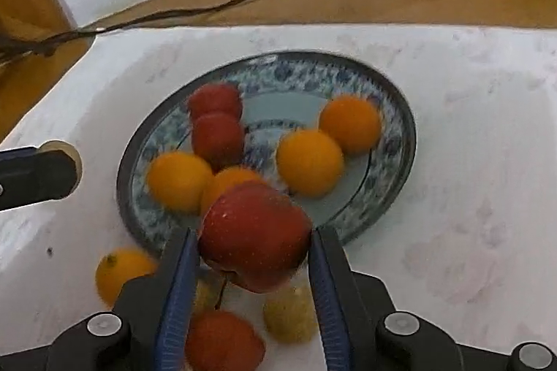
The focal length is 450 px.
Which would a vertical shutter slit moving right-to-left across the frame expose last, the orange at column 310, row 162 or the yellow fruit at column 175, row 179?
the yellow fruit
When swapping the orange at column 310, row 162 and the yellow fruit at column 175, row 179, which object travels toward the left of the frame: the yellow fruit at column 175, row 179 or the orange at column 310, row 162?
the orange
